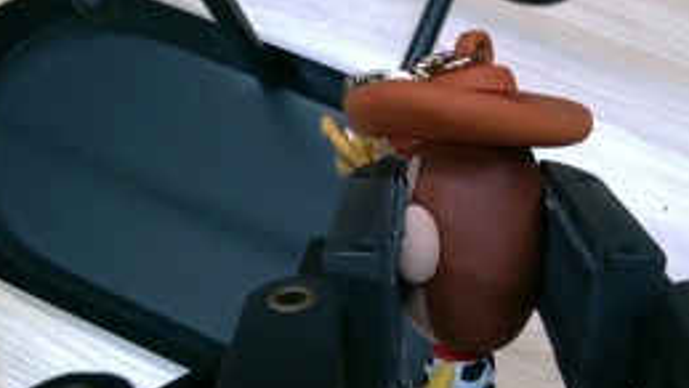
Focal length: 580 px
Which has the lower depth value, the spot at <254, 134> or the spot at <637, 378>?
the spot at <637, 378>
Tell me which of the spot at <227, 49> and the spot at <464, 152> is more distant from the lens.
the spot at <227, 49>
What distance separates the spot at <214, 352> from the camera?
approx. 29.5 cm
Depth of the spot at <144, 14> from the viewer?
approx. 32.7 cm
